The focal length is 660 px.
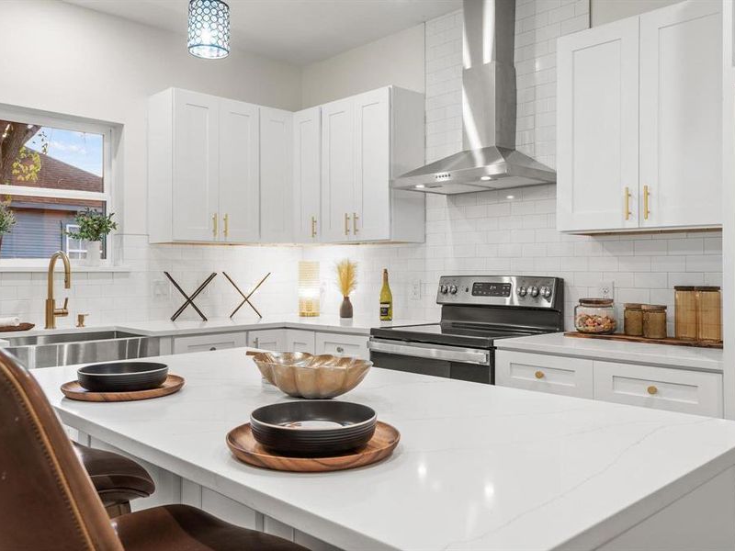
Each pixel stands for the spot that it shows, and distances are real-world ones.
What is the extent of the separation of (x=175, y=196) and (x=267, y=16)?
55.1 inches

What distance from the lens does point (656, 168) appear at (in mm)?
3070

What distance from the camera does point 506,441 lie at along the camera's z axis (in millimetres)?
1275

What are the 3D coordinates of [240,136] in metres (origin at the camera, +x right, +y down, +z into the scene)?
(-0.91, -1.00, 4.66)

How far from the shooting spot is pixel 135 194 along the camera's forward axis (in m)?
4.48

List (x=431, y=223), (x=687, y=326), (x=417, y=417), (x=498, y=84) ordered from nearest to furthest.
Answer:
1. (x=417, y=417)
2. (x=687, y=326)
3. (x=498, y=84)
4. (x=431, y=223)

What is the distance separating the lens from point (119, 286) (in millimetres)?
4406

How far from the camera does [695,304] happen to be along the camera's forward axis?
309 cm

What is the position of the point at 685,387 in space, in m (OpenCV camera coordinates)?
(1.26, 0.44, 2.63)

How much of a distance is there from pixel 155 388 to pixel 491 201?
9.61 ft

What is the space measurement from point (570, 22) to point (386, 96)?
1.22 m

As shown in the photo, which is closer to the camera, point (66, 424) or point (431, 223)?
point (66, 424)

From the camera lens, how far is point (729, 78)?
2.47m

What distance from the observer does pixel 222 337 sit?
4205mm

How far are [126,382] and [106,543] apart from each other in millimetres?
1018

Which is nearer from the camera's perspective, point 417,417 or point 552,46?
point 417,417

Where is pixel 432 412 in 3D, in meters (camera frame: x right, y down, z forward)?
(0.15, 0.32, 1.53)

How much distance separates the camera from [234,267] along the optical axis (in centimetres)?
507

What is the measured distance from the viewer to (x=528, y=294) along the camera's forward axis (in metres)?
3.91

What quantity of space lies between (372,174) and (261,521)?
10.8 feet

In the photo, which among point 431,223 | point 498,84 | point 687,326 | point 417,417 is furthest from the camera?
point 431,223

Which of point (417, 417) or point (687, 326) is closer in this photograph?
point (417, 417)

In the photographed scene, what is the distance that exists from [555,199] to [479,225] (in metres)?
0.56
